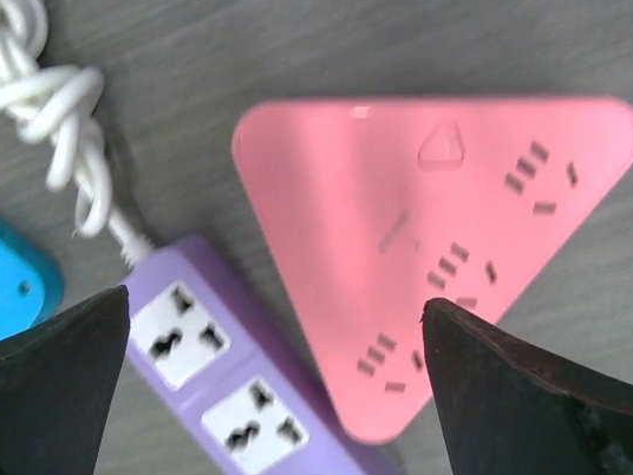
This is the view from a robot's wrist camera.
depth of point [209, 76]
216 mm
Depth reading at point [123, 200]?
228 mm
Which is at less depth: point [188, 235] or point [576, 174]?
point [576, 174]
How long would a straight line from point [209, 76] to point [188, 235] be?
70 mm
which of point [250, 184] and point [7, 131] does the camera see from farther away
point [7, 131]
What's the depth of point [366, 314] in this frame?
186 mm
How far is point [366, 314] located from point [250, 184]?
63 mm
